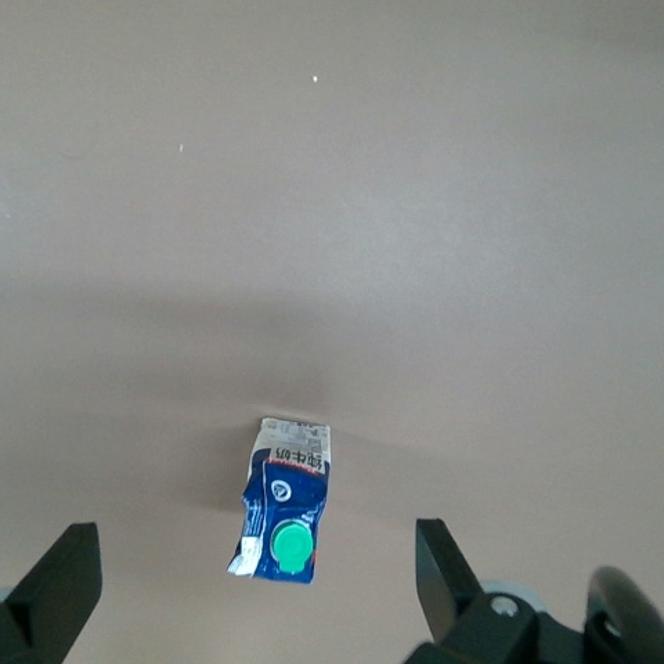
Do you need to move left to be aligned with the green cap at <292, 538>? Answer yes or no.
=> No.
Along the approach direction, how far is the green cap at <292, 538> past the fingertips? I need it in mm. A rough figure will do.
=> 232
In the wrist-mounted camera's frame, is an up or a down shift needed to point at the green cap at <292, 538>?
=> down
